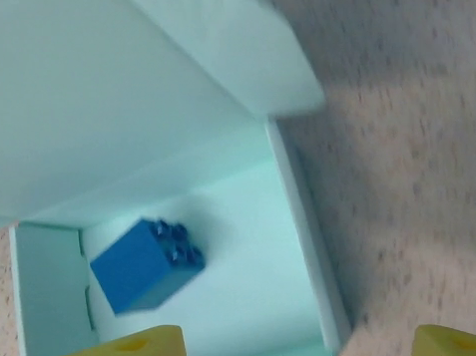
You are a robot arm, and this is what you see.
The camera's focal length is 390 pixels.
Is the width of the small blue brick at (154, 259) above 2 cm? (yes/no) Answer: yes
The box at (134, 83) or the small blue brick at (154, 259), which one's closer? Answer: the box
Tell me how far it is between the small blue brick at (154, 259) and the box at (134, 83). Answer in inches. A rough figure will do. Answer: 4 in
